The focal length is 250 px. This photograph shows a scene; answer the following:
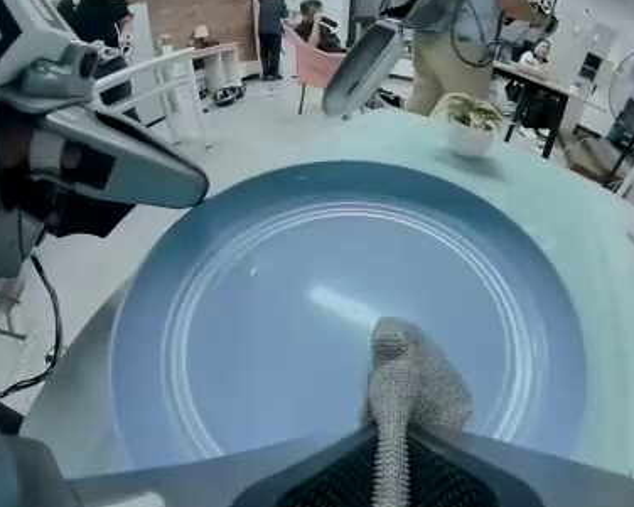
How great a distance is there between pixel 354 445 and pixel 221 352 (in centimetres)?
8.8

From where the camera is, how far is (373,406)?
0.310 feet

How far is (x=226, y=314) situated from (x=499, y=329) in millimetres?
161

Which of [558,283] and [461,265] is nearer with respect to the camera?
[558,283]

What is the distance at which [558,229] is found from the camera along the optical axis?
0.605ft

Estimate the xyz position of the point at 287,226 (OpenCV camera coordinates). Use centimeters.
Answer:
(-2.2, -2.0, 19.7)

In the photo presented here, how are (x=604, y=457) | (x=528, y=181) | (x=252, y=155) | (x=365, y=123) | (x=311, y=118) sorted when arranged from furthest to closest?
(x=311, y=118) → (x=252, y=155) → (x=365, y=123) → (x=528, y=181) → (x=604, y=457)

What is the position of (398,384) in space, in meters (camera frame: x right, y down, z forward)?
(0.032, 0.055, 0.093)

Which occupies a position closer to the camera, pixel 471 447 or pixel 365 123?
pixel 471 447

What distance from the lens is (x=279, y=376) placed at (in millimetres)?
121

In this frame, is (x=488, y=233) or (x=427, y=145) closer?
(x=488, y=233)

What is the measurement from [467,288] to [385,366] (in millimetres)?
79

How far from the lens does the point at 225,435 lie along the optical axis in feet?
0.337

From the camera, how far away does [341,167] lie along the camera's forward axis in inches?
8.03

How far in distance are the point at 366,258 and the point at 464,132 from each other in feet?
0.728

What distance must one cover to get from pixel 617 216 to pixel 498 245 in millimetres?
291

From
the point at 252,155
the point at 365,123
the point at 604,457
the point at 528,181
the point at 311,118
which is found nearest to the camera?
the point at 604,457

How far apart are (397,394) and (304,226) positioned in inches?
5.42

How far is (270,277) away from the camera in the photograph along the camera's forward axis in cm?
16.7

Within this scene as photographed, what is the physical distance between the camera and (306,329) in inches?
5.44

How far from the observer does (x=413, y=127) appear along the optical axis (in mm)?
358

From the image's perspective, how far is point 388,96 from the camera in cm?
258.2

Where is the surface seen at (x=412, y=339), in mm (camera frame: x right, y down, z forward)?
(42, 39, 105)
